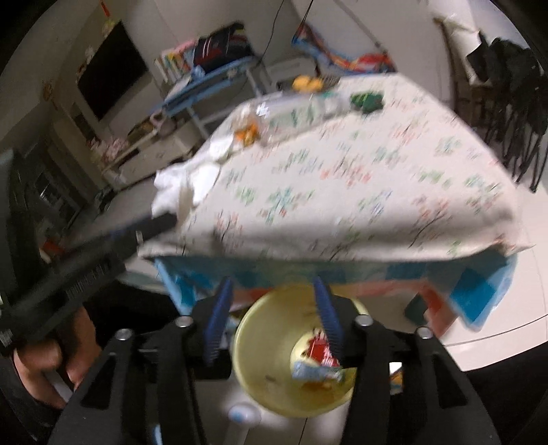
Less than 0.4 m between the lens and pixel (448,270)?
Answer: Yes.
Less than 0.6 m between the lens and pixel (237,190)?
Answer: Yes.
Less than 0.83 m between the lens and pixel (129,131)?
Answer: No.
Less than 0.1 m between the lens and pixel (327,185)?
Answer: No.
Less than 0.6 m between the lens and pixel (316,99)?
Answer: Yes.
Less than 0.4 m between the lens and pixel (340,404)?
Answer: Yes.
